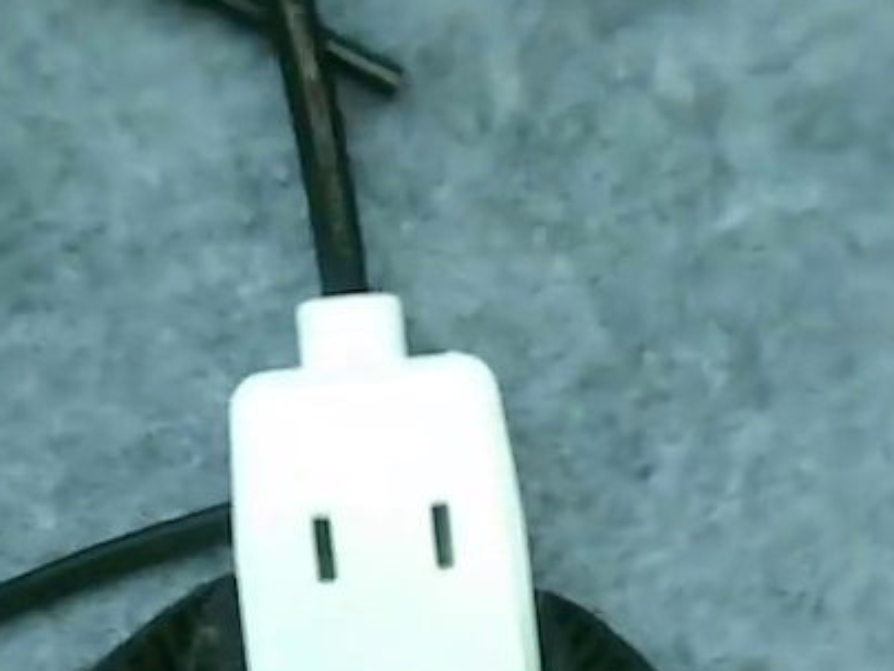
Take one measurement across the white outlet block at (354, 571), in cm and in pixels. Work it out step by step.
Physical size ~ 3.3 cm
Edge pixels: (236, 586), (528, 550)
Size in pixels = sqrt((528 - 236)**2 + (586 - 550)**2) = 294 px
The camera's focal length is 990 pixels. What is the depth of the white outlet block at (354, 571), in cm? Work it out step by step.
Distance from the camera = focal length * physical size / size in pixels = 990 * 3.3 / 294 = 11.1 cm
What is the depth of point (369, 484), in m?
0.110
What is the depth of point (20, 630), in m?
0.161
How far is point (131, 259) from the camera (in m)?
0.141
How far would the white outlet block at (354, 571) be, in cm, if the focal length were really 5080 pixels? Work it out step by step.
Distance from the camera = focal length * physical size / size in pixels = 5080 * 3.3 / 294 = 57.0 cm
